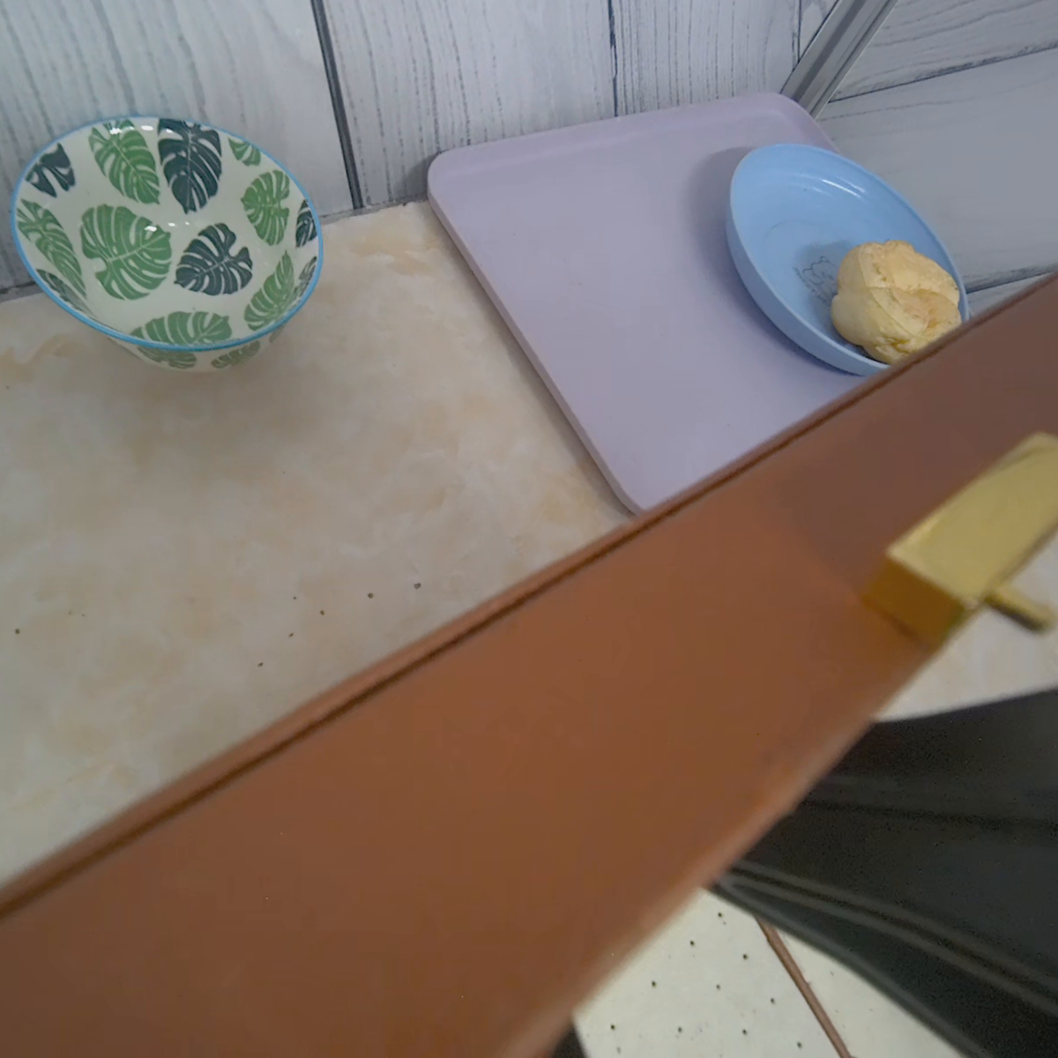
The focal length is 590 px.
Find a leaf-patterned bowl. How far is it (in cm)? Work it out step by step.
Pixel: (163, 222)
Edge pixels: (103, 332), (230, 133)
Size in pixels = √((230 - 103)² + (332 - 133)²) = 236 px
True size ≈ 10.4 cm
Depth = focal length · true size / size in pixels = 590 · 10.4 / 236 = 26.0 cm
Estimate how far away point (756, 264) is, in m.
0.381
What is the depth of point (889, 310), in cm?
37.6
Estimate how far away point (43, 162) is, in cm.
24.1
